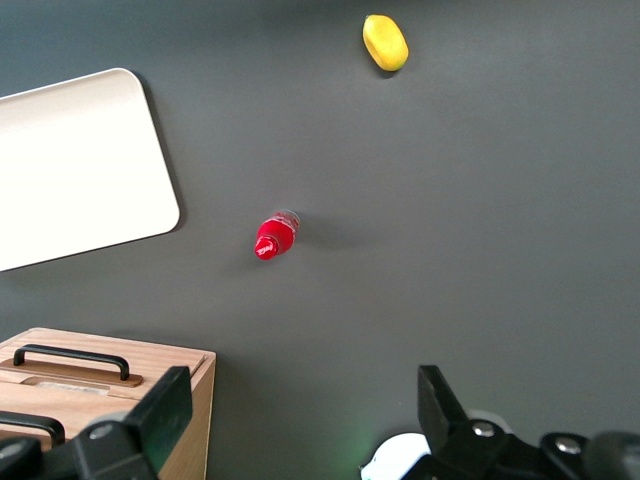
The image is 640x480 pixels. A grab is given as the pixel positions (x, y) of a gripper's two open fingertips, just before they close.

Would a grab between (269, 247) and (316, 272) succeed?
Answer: No

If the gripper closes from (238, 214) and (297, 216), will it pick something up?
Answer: No

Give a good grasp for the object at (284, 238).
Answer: [[250, 234], [292, 248]]

